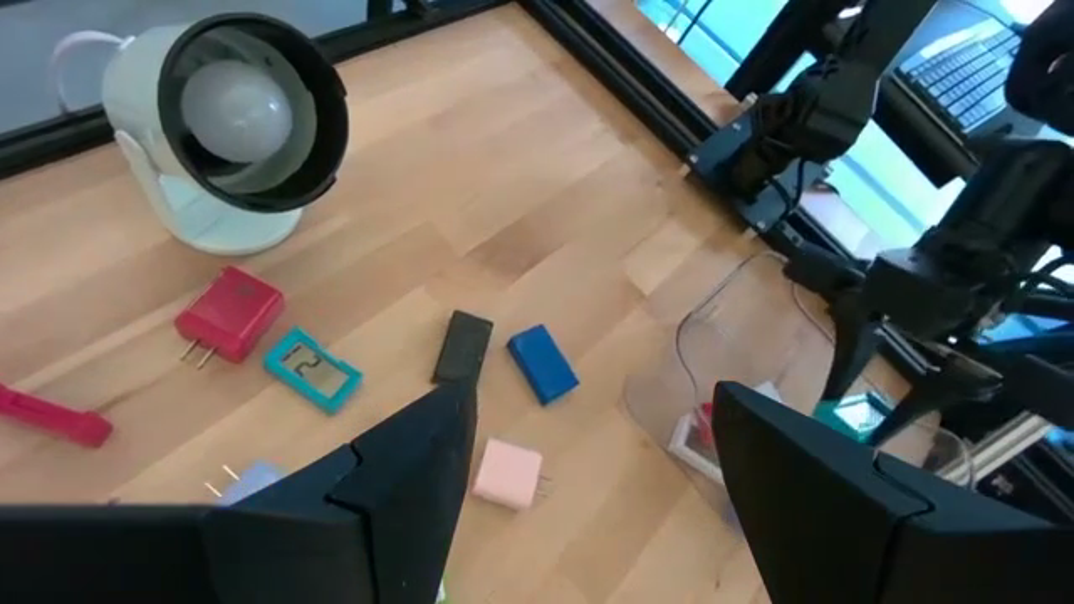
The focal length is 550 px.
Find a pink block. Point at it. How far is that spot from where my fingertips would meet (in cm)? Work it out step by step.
Where the fingertips would meet: pixel (592, 402), depth: about 11.0 cm
Pink block: pixel (509, 472), depth: about 39.6 cm
Forward = object depth - fingertip depth = 39.6 - 11.0 = 28.6 cm
Right of the fingertips: about -3.4 cm
Down from the fingertips: about 10.1 cm
Distance = sqrt(forward^2 + right^2 + down^2) = sqrt(28.6^2 + (-3.4)^2 + 10.1^2) = 30.5 cm
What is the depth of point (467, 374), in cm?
42.9
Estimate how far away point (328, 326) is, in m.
0.42
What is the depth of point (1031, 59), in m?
0.32
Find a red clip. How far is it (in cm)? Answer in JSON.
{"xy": [84, 426], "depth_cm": 32.7}
